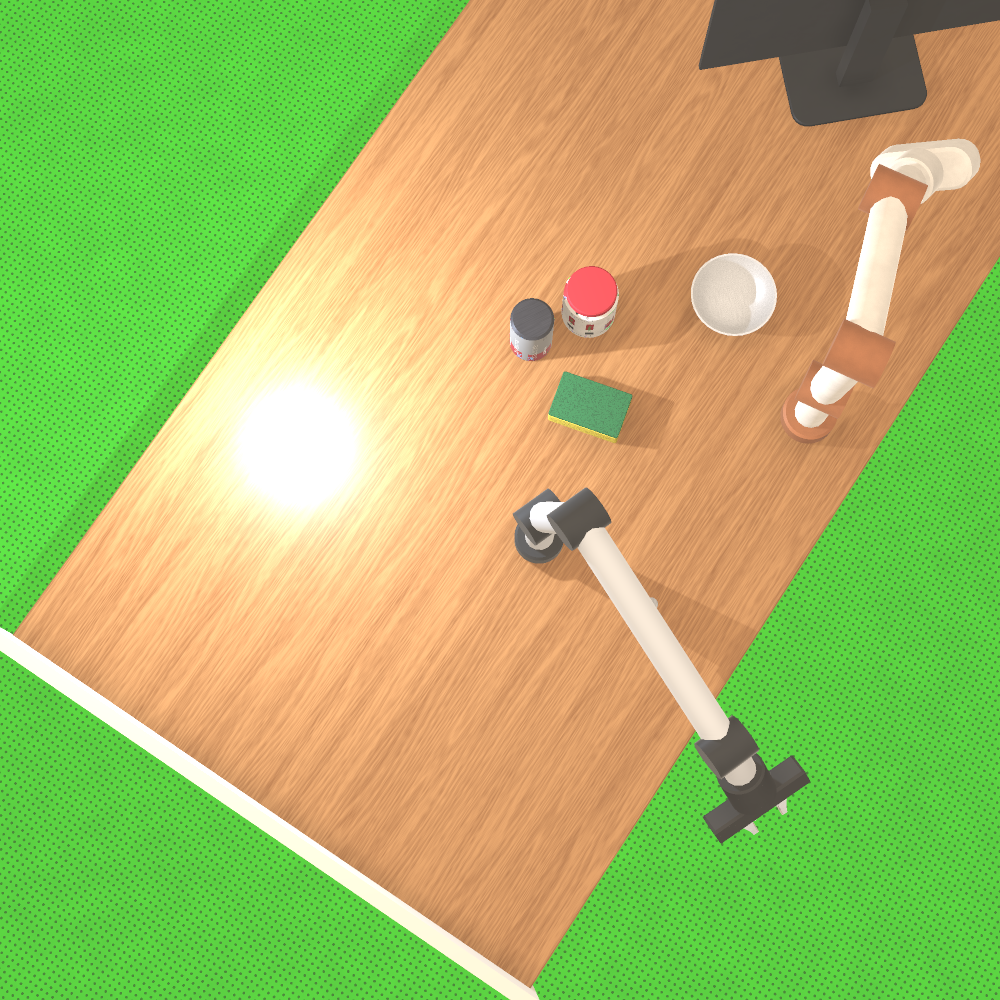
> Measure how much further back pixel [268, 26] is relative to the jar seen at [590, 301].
Looks like 1.23 metres.
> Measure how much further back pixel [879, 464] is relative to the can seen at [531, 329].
Looks like 1.05 metres.
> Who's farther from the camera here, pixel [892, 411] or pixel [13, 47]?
Probably pixel [13, 47].
